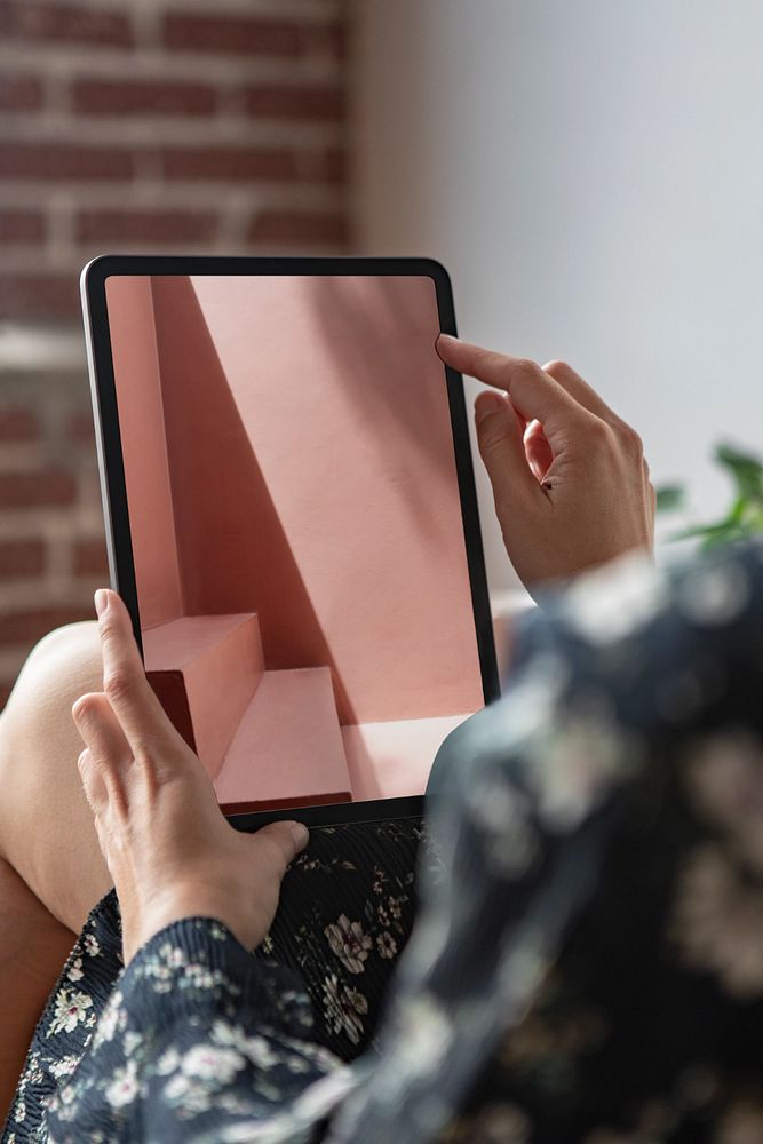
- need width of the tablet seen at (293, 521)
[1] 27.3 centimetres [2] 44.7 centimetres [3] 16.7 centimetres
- 3
